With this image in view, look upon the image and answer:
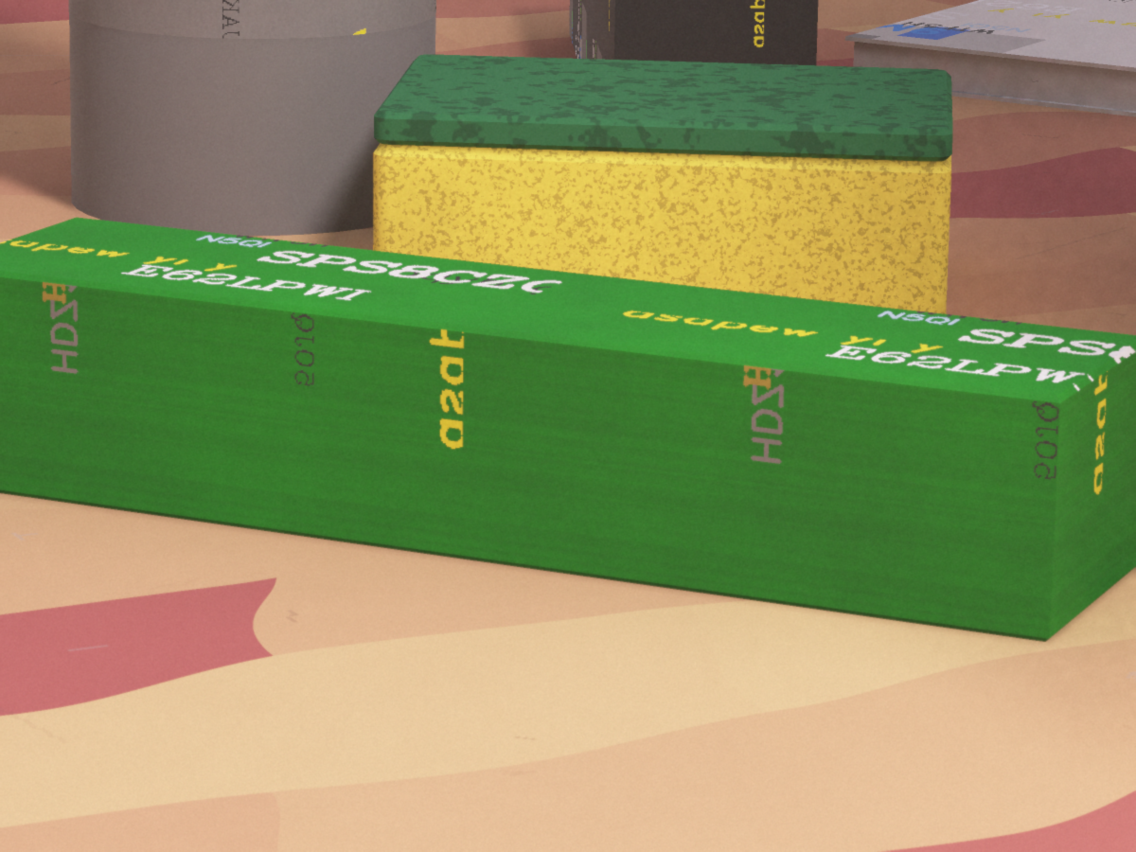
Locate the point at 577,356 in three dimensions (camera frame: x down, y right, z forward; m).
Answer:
(-0.010, 0.001, 0.618)

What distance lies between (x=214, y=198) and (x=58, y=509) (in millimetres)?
210

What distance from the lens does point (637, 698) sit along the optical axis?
57.1 centimetres

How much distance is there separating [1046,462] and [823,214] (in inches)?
7.73

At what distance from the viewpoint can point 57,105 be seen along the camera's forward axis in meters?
1.003

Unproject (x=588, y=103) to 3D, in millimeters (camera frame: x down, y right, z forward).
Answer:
(-60, 4, 798)

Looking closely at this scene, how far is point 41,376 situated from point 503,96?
17.1 cm

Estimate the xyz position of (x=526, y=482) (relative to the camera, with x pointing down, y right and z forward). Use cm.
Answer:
(0.8, -0.6, 62.7)

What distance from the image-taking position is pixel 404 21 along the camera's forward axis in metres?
0.868

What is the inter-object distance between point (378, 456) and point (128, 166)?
24.4cm

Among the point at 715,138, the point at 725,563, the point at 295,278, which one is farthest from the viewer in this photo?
the point at 715,138

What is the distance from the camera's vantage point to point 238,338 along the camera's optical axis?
642 mm

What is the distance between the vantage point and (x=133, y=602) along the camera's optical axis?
61.0 centimetres

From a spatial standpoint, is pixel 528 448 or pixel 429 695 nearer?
pixel 429 695

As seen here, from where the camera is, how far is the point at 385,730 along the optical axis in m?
0.556

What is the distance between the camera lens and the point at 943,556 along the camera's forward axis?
601 millimetres

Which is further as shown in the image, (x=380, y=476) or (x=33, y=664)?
(x=380, y=476)

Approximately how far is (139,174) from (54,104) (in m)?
0.146

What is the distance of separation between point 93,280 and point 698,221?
16.5cm

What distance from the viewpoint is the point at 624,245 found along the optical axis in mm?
787

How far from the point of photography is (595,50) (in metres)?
0.996

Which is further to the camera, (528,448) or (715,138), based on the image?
(715,138)

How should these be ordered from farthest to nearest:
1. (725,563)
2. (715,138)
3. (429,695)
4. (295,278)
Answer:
(715,138)
(295,278)
(725,563)
(429,695)
